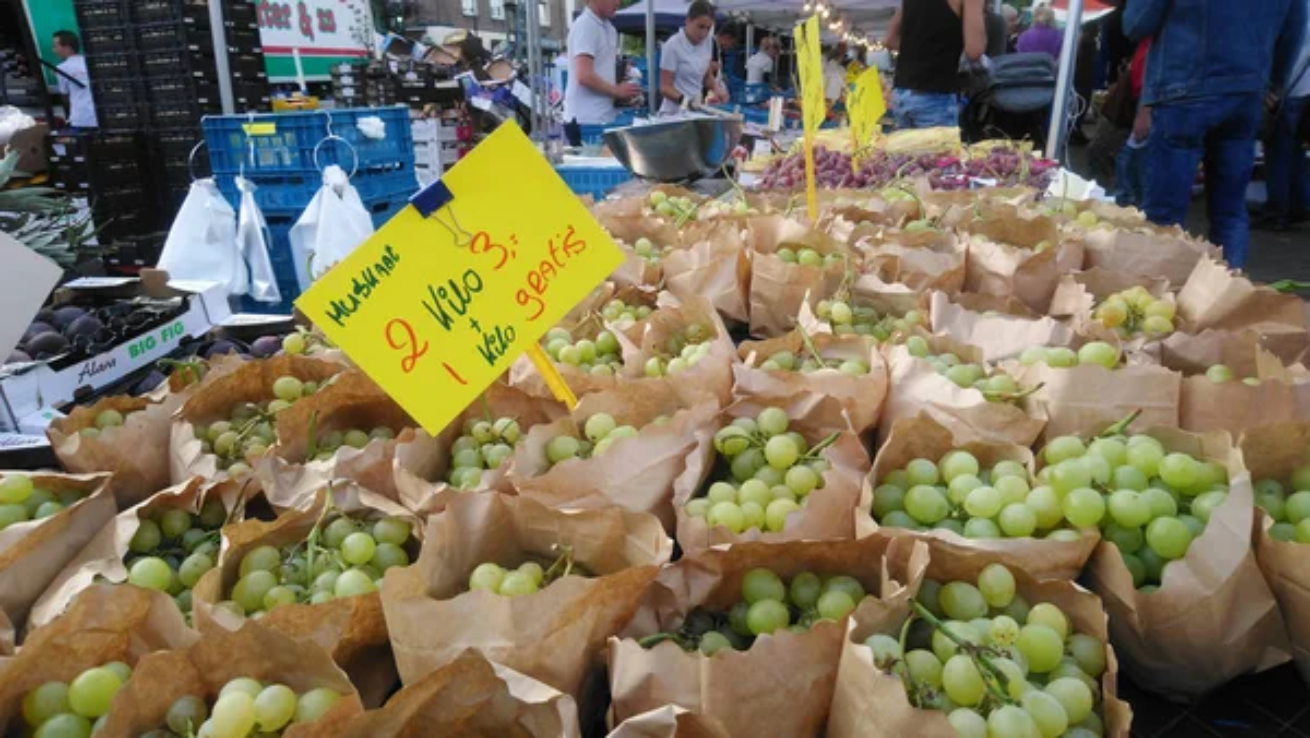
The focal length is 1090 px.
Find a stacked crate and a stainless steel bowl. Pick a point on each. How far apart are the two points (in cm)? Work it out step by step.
Stacked crate: pixel (304, 164), depth ≈ 307.3 cm
Stainless steel bowl: pixel (675, 147), depth ≈ 262.4 cm
Difference across the image ≈ 104.2 cm
Depth difference = 307.3 - 262.4 = 44.9 cm
Straight-line distance = sqrt(difference across the image^2 + depth difference^2) = sqrt(104.2^2 + 44.9^2) = 113.5 cm
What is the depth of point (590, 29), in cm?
387.9
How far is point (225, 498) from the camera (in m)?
1.24
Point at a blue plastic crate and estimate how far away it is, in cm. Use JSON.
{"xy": [308, 140], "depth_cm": 304.2}
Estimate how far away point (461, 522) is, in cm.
110.4
